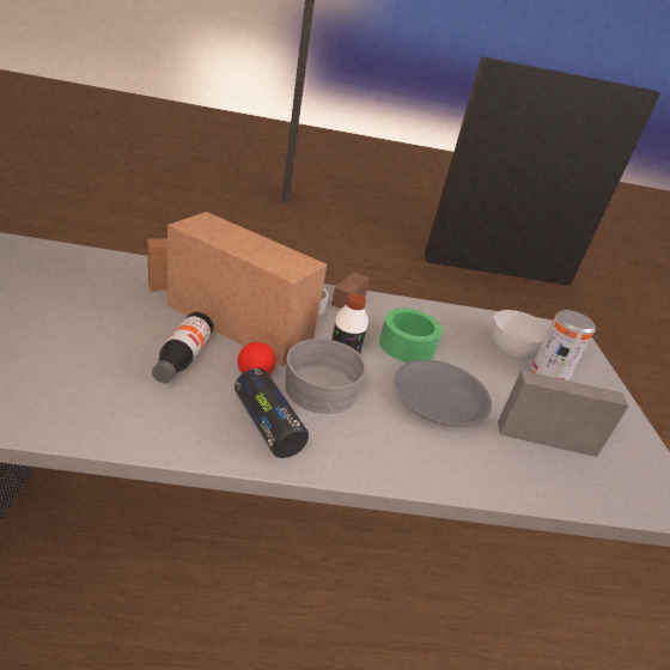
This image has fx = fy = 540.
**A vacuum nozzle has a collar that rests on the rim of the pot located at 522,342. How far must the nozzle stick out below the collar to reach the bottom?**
about 1.7 in

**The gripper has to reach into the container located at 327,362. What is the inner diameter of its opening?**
about 4.4 in

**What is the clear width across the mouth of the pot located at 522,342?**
about 4.2 in

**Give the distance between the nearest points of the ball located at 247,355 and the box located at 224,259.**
about 0.7 in

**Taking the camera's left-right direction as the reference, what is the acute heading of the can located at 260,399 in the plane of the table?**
about 60°

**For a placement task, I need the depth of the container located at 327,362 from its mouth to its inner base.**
about 1.9 in

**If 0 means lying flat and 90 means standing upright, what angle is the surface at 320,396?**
about 86°

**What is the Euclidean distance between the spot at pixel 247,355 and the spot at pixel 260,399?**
about 3.8 in

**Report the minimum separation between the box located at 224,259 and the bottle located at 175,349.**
about 0.8 in

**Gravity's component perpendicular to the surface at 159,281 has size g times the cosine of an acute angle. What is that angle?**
about 90°

